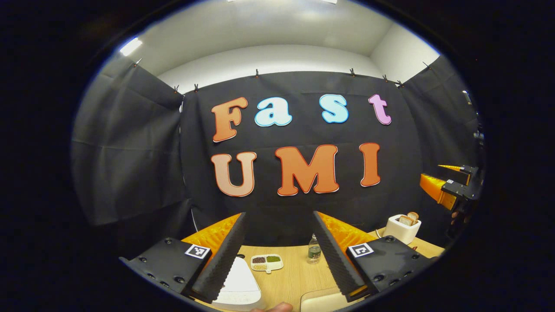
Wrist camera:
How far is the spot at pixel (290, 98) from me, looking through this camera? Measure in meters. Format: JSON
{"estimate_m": 0.840}
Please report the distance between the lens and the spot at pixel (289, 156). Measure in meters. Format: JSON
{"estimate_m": 0.778}
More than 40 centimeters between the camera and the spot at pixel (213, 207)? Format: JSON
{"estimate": true}
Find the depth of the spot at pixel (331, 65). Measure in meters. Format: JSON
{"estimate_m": 1.015}
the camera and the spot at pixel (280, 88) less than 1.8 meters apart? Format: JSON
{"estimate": true}
